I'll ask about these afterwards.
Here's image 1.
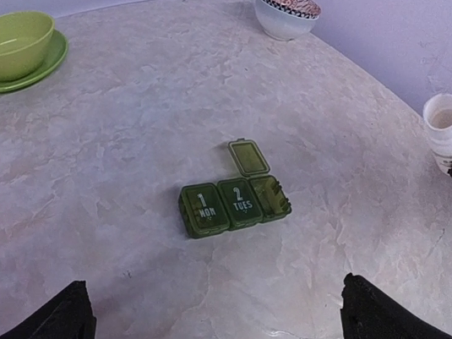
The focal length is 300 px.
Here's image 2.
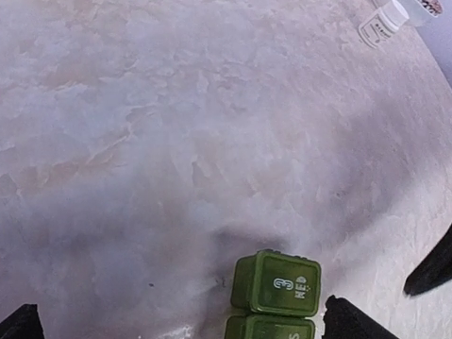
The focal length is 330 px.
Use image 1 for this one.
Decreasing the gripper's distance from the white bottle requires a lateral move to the right.
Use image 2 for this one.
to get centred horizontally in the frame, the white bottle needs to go left.
